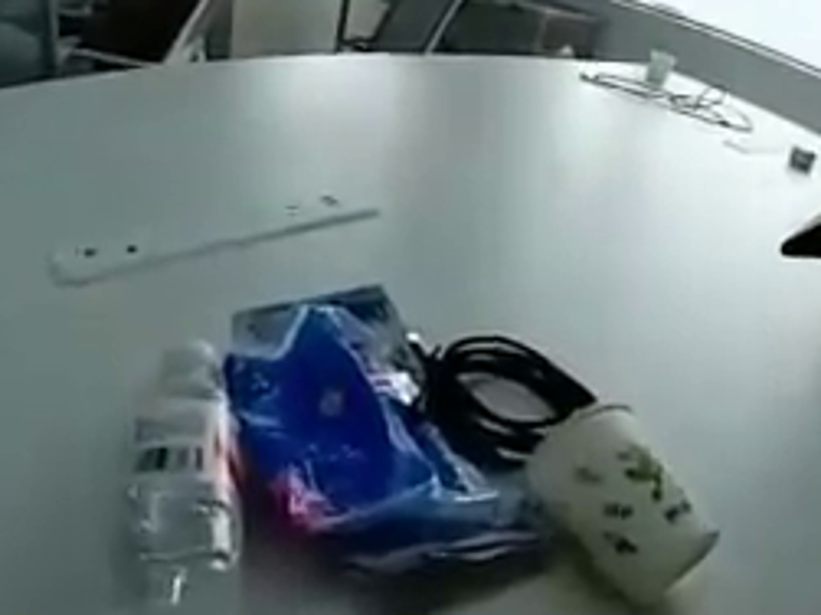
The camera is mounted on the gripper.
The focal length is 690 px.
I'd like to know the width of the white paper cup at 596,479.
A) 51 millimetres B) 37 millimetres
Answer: A) 51 millimetres
